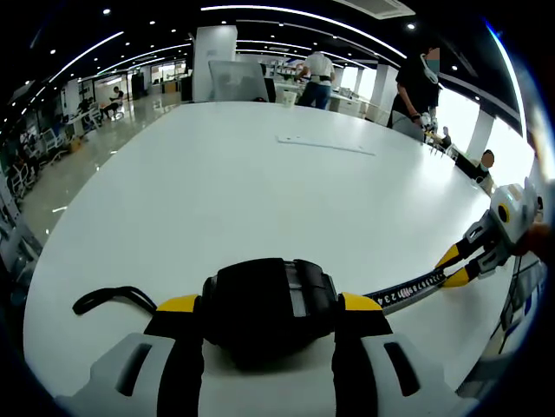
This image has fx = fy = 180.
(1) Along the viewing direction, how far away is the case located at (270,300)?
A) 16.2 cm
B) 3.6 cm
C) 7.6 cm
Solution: C) 7.6 cm
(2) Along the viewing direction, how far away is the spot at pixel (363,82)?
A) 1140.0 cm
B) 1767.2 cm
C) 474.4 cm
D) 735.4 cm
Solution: C) 474.4 cm
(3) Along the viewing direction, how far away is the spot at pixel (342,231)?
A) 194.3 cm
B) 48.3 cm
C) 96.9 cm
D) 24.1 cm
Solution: D) 24.1 cm
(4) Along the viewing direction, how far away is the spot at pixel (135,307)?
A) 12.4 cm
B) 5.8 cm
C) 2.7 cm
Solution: A) 12.4 cm
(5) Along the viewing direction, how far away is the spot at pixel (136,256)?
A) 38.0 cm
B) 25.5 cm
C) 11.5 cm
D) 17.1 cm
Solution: D) 17.1 cm
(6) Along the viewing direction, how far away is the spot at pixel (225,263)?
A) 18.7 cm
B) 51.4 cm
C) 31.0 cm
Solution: A) 18.7 cm
